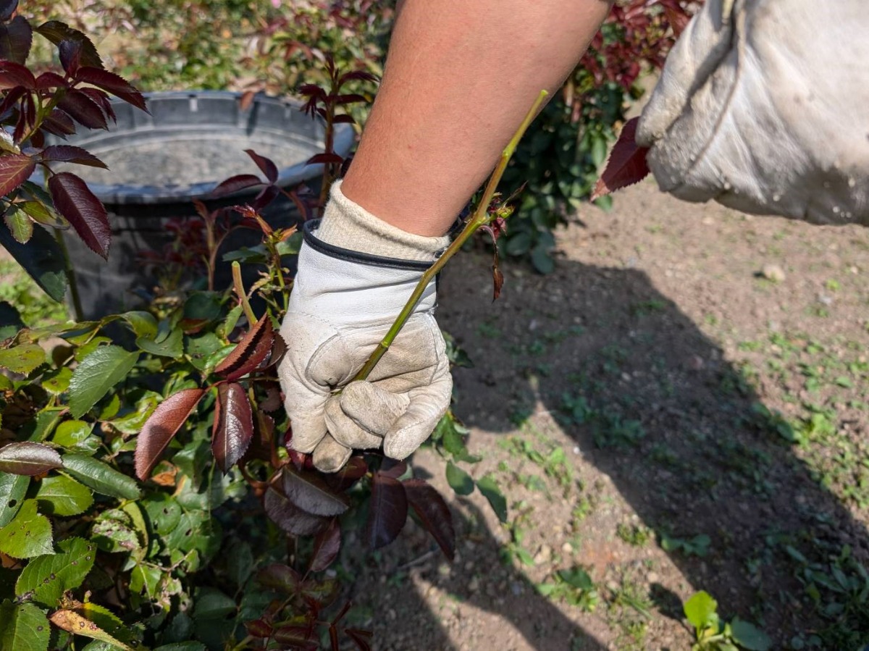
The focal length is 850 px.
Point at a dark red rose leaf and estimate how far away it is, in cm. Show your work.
Position in the image: (231, 425)
Opposite edges: (227, 469), (234, 382)
Apparent span = √((234 - 227)² + (469 - 382)²) = 87 px
Physical span ≈ 5.1 cm
Distance = focal length · physical span / apparent span = 850 · 5.1 / 87 = 49.8 cm
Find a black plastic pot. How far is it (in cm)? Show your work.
Position in the image: (182, 177)
Opposite edges: (70, 255), (297, 102)
Apparent span = √((297 - 70)² + (255 - 102)²) = 274 px
Physical span ≈ 39.0 cm
Distance = focal length · physical span / apparent span = 850 · 39.0 / 274 = 121.0 cm
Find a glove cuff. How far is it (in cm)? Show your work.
Position in the image: (372, 233)
Opposite edges: (323, 216), (438, 254)
Apparent span = √((438 - 323)² + (254 - 216)²) = 121 px
Physical span ≈ 7.6 cm
Distance = focal length · physical span / apparent span = 850 · 7.6 / 121 = 53.4 cm
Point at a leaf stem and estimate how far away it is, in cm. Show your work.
Position in the image: (457, 242)
Opposite edges: (355, 380), (546, 93)
Apparent span = √((546 - 355)² + (380 - 93)²) = 345 px
Physical span ≈ 19.8 cm
Distance = focal length · physical span / apparent span = 850 · 19.8 / 345 = 48.8 cm
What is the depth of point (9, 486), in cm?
48.5
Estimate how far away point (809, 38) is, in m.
0.432
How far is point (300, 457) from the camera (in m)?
0.577
